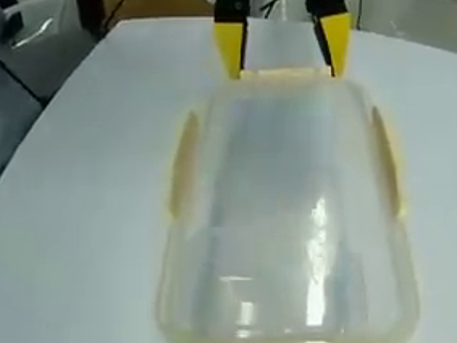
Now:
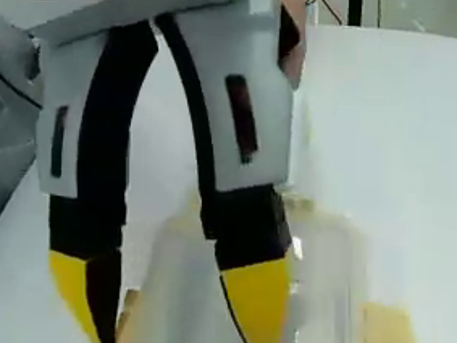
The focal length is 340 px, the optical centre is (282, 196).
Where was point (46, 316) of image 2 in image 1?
[44, 304]
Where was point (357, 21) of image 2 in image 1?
hidden
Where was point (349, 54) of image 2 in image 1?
hidden
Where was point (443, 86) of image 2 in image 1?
[416, 93]
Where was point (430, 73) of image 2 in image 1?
[405, 79]
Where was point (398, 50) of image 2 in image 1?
[375, 54]
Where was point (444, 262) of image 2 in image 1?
[413, 259]
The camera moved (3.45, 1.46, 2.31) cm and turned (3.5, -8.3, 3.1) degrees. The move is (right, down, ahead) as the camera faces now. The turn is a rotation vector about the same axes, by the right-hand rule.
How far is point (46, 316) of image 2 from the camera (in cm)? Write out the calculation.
Match in image 1: (44, 304)
Lens distortion: too large to triangulate
Depth by eye ≈ 21.2 cm
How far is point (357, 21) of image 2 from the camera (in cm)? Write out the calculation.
Match in image 1: hidden, so can't triangulate
Depth by eye ≈ 77.8 cm
